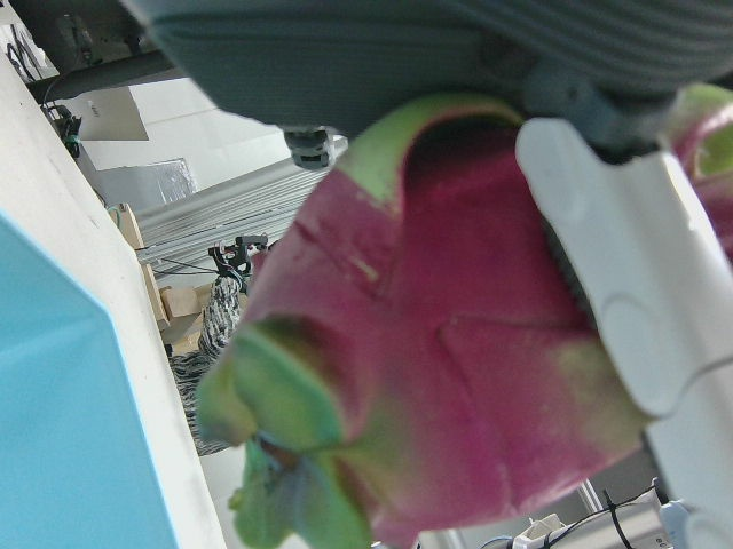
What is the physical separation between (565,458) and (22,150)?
754mm

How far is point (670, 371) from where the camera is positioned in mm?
73

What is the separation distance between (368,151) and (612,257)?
4.2cm

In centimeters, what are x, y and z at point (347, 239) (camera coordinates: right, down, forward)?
(-0.4, -0.6, 9.1)

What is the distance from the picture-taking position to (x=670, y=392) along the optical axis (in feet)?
0.241

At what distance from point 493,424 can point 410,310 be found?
0.025 metres

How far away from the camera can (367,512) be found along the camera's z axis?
0.330 ft

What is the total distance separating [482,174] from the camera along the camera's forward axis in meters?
0.091

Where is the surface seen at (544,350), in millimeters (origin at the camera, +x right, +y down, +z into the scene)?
(30, 13, 91)

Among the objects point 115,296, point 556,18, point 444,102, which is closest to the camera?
point 556,18

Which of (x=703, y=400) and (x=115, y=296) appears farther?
(x=115, y=296)

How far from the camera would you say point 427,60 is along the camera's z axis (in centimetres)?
8.3

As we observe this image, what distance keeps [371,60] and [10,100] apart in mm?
779

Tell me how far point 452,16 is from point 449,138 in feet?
0.069

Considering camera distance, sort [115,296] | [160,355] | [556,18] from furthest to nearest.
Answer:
[160,355], [115,296], [556,18]

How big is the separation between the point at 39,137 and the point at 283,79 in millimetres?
824

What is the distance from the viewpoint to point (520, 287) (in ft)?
0.302

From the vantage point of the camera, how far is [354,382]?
9.3 cm

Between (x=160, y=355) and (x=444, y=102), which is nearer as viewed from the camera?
(x=444, y=102)

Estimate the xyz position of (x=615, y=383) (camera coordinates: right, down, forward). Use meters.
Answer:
(0.041, 0.019, 0.088)

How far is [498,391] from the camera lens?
0.304 feet

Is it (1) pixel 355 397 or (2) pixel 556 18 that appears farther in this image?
(1) pixel 355 397

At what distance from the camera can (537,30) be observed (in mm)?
68
